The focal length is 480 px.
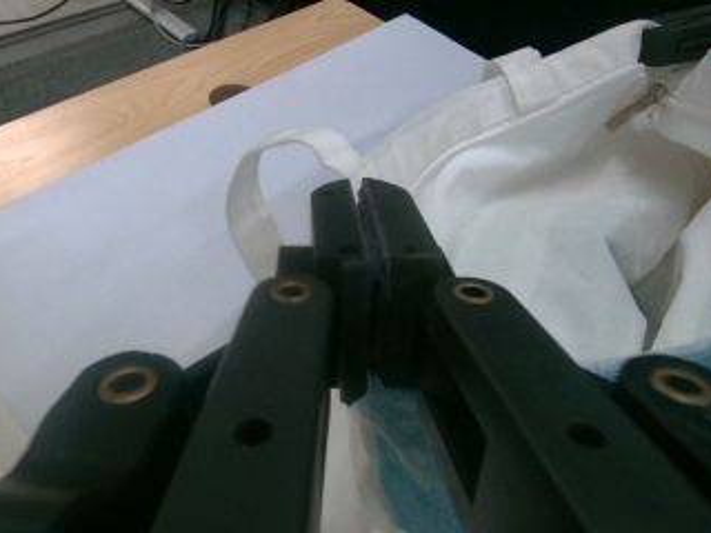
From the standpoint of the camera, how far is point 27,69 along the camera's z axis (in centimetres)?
131.1

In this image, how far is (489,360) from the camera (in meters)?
0.07

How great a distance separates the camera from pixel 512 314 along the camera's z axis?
0.253 ft

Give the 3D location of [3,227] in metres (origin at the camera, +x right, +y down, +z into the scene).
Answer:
(-0.221, -0.025, 0.287)

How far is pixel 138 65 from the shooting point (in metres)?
1.43

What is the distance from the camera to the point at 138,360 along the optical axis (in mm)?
66

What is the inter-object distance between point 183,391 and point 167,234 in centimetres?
27.0

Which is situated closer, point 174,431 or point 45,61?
point 174,431

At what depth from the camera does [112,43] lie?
1.47 m

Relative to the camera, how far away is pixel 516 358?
0.220 ft

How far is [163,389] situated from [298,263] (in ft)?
0.14

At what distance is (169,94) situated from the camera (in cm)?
42.5

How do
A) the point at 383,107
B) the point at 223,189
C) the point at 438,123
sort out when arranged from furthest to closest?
1. the point at 383,107
2. the point at 223,189
3. the point at 438,123

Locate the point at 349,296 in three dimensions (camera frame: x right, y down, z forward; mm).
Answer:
(-1, 6, 89)

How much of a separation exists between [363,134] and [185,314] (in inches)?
8.94

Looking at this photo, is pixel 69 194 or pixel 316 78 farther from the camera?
pixel 316 78

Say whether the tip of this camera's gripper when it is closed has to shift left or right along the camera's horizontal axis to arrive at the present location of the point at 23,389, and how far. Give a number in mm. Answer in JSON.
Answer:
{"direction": "left", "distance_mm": 166}

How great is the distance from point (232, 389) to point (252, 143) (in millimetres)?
351

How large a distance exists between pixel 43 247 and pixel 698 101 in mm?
399

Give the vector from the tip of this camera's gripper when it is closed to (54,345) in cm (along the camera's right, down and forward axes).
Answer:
(-16.1, 4.7, 14.2)

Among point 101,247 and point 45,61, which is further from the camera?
point 45,61

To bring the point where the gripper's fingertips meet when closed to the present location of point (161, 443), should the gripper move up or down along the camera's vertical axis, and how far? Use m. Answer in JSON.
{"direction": "down", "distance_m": 0.026}

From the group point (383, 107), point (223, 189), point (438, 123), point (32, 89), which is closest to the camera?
point (438, 123)

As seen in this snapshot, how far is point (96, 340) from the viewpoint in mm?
257

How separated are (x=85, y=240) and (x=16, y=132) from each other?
147 millimetres

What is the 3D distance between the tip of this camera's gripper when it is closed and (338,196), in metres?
0.01

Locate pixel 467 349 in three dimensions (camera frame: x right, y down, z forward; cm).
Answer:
(1.6, 1.2, 7.0)
